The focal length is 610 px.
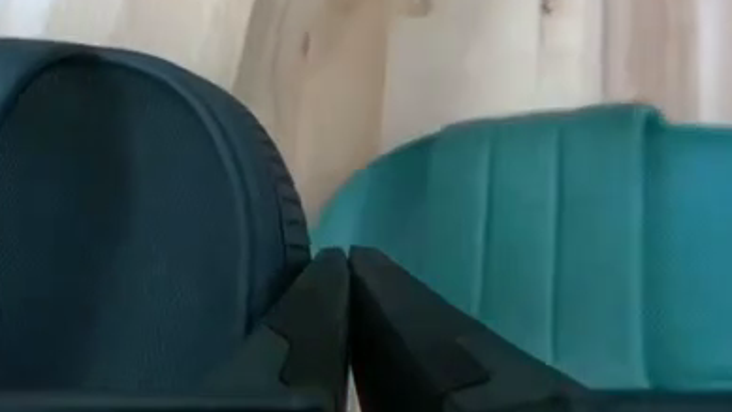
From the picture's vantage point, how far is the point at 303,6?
32.2 centimetres

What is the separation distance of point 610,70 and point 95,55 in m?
0.223

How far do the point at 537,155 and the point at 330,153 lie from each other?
115 millimetres

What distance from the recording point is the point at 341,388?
0.067 metres

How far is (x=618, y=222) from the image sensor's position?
0.642ft

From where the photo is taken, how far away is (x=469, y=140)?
0.234 meters

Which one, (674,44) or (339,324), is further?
(674,44)

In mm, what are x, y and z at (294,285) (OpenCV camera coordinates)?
(-10, 11, 86)

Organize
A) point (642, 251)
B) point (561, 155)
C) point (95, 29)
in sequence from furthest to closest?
point (561, 155), point (642, 251), point (95, 29)

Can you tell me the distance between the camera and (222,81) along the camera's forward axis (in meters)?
0.153

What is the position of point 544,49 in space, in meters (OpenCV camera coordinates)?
(0.079, -0.070, 0.279)

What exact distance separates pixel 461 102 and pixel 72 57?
20.3cm

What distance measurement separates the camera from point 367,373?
89 millimetres

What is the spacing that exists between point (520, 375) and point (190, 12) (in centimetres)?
13.5

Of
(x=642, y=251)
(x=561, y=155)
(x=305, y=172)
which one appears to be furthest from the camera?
(x=305, y=172)

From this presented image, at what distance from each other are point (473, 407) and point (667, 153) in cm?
20.6

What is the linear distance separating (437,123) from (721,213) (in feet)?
0.384

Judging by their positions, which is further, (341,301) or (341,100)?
(341,100)

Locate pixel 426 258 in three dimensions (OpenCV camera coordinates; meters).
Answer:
(0.021, 0.019, 0.229)

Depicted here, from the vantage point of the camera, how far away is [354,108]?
303 mm

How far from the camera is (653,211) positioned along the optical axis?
232 mm

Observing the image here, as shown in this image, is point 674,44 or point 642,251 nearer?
point 642,251

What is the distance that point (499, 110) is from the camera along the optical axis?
281mm
